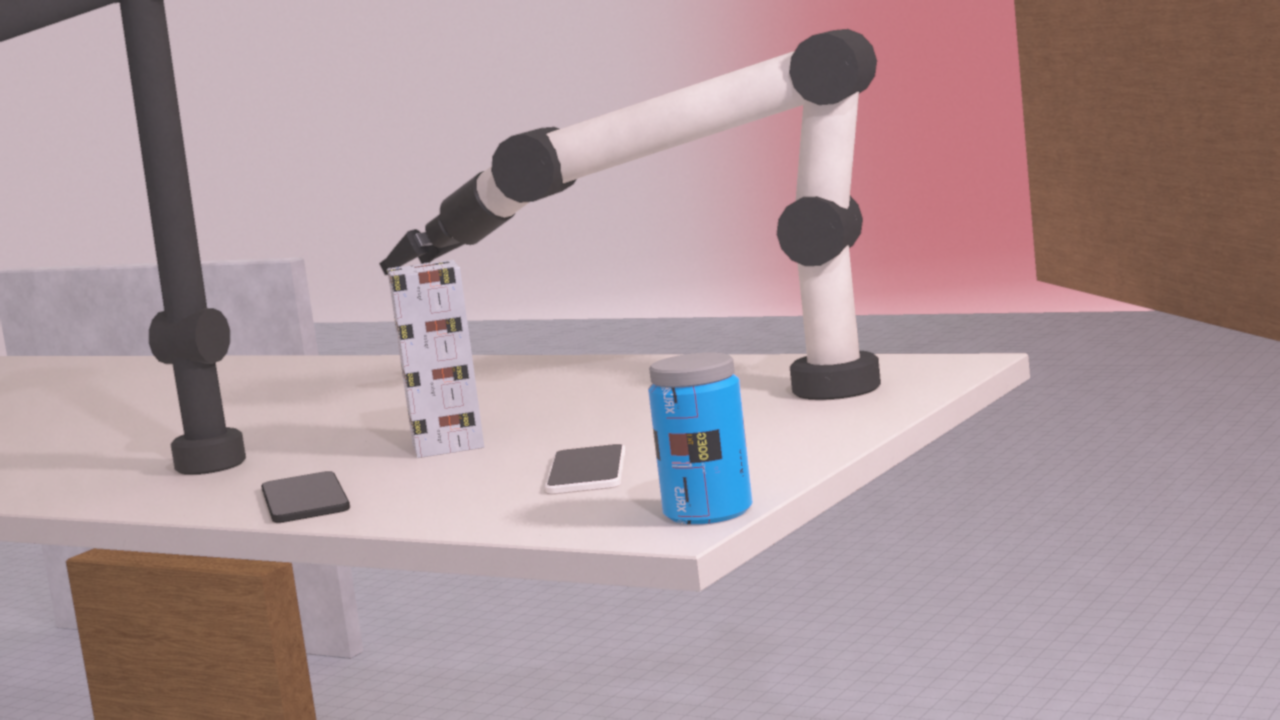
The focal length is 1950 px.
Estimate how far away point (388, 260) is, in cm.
221.1
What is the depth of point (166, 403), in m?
2.497
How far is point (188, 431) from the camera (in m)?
2.072
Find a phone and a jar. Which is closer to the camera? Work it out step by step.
Phone: pixel (586, 469), depth: about 185.0 cm
Jar: pixel (699, 438), depth: about 162.5 cm
Compare the depths: 162.5 < 185.0
Answer: jar
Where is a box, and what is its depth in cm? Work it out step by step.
Location: (436, 358)
Opposite edges: (423, 264), (449, 452)
Apparent size = sqrt((449 - 423)^2 + (452 - 264)^2) = 190 px
Actual size: about 19.8 cm
Distance from the camera = focal length * actual size / apparent size = 1950 * 19.8 / 190 = 203.2 cm
